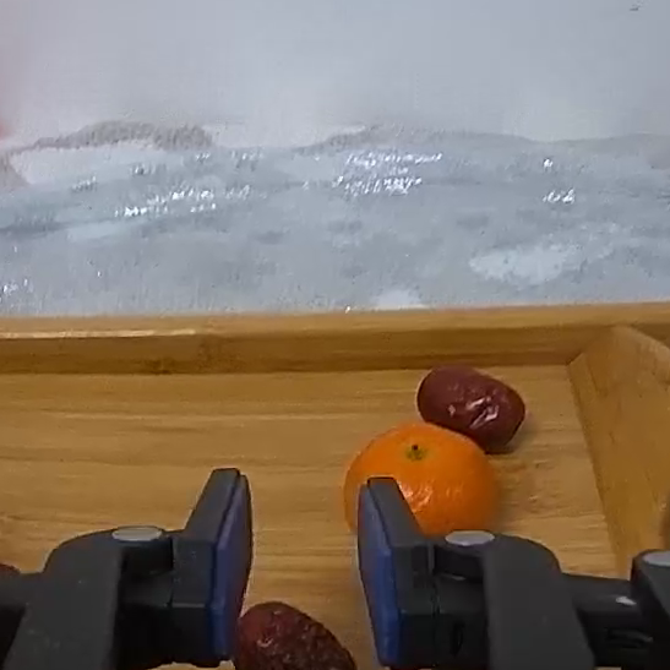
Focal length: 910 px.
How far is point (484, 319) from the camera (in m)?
0.285
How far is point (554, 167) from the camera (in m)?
0.470
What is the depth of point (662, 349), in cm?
24.9
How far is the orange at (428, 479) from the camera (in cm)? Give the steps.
Actual size ≈ 3.6 cm
Opposite edges: (347, 471), (497, 487)
Apparent size = √((497 - 347)² + (487 - 471)²) = 151 px
Depth = focal length × actual size / apparent size = 910 × 3.6 / 151 = 21.7 cm
